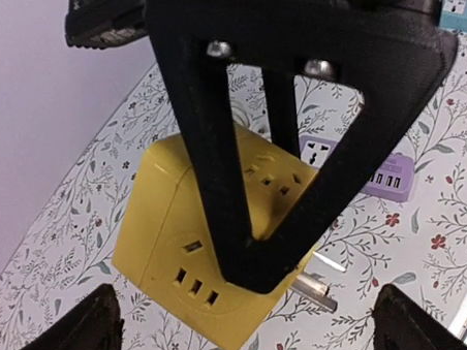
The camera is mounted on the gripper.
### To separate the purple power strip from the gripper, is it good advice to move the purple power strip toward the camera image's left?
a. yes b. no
b. no

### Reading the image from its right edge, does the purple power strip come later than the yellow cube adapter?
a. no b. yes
a. no

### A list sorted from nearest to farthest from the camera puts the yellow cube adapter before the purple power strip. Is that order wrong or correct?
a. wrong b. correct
b. correct

